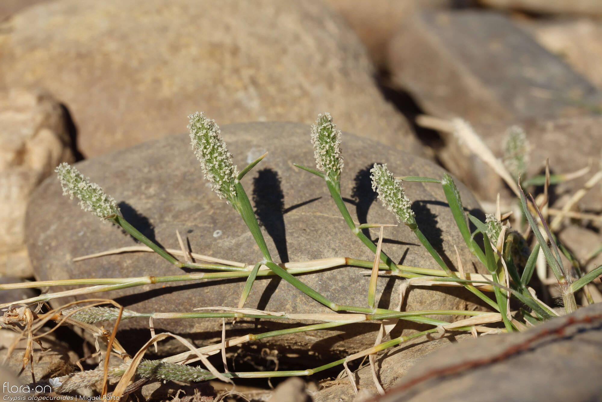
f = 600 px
1. Looking at this picture, how long is the green flower spike near 101,205? Round it. Tell me briefly.
My estimate is 5 centimeters.
2. Determine the length of the large rounded stone near 222,233. Round it. Tell me briefly.
15 centimeters end to end.
3. Give me the longest visible dimension of the green stem near 352,223. Round it. Tell me briefly.
Probably 3 centimeters.
